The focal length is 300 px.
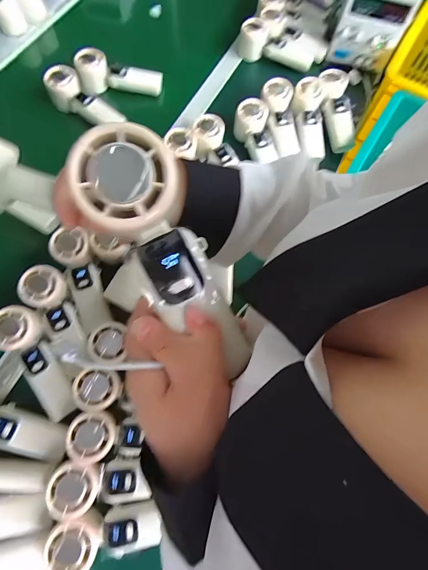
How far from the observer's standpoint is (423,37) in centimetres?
84.2

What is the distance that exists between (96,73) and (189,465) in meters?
0.737

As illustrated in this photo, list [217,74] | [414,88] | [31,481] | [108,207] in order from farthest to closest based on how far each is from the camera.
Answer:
[217,74] > [414,88] > [31,481] > [108,207]

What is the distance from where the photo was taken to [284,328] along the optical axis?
15.3 cm

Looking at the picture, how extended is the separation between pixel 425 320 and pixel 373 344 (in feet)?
0.096

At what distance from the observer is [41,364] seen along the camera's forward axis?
40.8cm

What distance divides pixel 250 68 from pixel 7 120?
544 millimetres

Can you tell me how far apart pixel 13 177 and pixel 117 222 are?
0.127 meters

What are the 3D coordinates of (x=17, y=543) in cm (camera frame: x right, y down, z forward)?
(-23.0, 30.4, 35.1)

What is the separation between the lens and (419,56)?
0.879 meters

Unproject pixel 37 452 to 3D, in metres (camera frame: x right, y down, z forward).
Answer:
(-0.225, 0.214, 0.382)

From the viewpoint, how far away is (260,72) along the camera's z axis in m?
0.693

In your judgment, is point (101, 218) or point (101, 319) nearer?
point (101, 218)

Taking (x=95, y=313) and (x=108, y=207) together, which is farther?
(x=95, y=313)

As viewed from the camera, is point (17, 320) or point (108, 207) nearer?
point (108, 207)

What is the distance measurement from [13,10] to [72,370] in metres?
0.791

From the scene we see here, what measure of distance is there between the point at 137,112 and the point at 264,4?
376 millimetres

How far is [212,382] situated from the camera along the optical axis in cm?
17.2

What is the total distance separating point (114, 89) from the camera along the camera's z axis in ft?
2.050

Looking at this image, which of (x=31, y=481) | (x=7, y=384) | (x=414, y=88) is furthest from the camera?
(x=414, y=88)

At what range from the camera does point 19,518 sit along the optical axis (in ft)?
1.174

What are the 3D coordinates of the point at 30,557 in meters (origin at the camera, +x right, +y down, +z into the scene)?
(-0.214, 0.318, 0.348)

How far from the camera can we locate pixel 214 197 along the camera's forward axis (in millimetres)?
230
